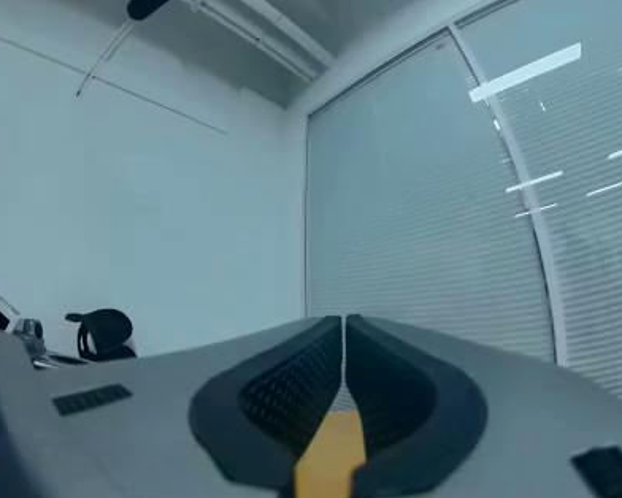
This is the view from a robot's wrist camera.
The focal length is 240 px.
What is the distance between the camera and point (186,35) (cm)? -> 127.7 cm
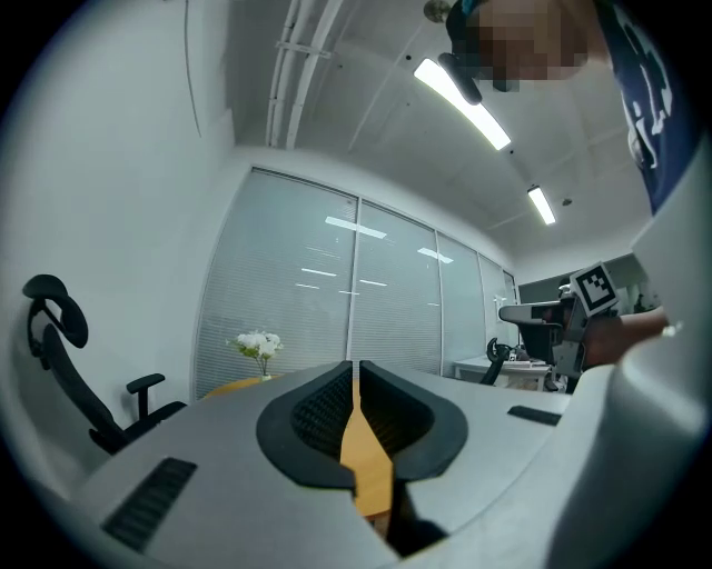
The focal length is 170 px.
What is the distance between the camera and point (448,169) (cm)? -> 225.0 cm
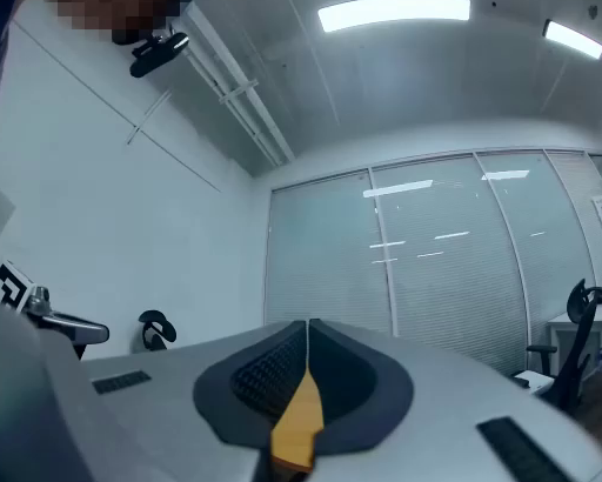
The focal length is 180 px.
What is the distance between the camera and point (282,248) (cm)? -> 170.4 cm
